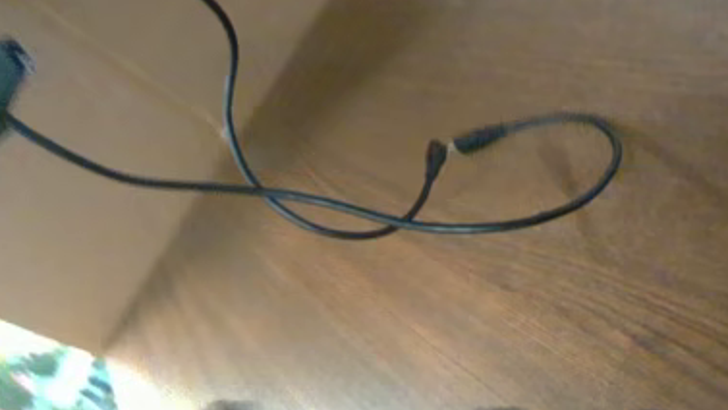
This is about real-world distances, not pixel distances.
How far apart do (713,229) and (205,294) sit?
1.995 feet

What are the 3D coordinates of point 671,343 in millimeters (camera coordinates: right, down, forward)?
(166, 75, 335)

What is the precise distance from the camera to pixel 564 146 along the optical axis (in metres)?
0.466

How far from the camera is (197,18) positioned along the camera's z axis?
936mm

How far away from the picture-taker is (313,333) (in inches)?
22.99

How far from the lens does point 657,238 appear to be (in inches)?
14.63

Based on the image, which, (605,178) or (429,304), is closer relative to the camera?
(605,178)

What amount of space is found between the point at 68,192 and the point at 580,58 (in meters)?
0.733

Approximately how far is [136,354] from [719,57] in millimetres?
782

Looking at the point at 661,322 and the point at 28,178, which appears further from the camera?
the point at 28,178

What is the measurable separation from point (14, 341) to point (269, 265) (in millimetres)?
2192

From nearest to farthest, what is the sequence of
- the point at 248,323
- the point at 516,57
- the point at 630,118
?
the point at 630,118 → the point at 516,57 → the point at 248,323

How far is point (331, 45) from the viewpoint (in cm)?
90.8

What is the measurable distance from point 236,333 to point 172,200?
36.2 centimetres

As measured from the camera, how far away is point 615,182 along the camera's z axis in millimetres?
416

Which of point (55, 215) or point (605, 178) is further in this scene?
point (55, 215)

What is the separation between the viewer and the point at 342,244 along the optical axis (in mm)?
622

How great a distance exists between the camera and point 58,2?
33.32 inches

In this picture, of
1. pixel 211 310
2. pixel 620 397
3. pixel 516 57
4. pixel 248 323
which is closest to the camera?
pixel 620 397

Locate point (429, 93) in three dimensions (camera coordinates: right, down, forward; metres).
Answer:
(0.068, -0.114, 0.645)

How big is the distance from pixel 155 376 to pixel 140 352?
8.9 centimetres

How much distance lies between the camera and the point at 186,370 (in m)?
0.735

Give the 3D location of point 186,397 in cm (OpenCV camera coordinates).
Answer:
(-19.9, 21.5, 70.3)
